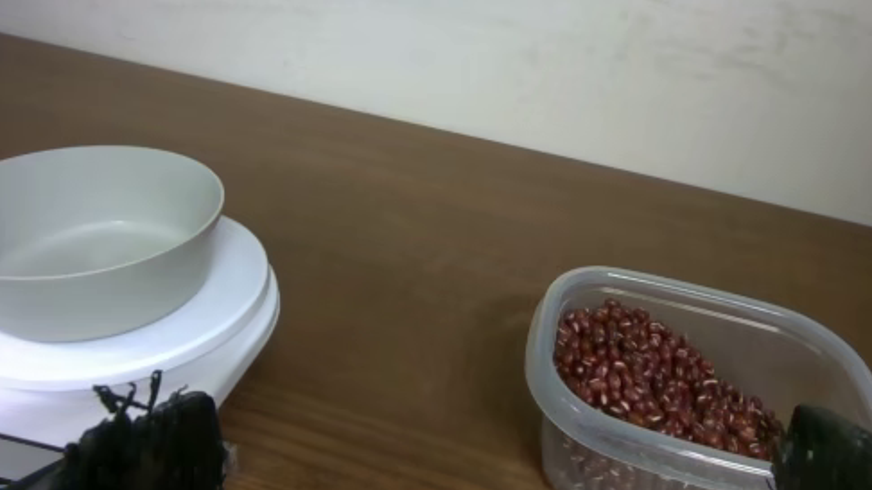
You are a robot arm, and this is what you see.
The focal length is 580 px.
Which of the scale seen at column 20, row 406 and the bowl seen at column 76, row 225 has the smaller distance to the fingertips?
The scale.
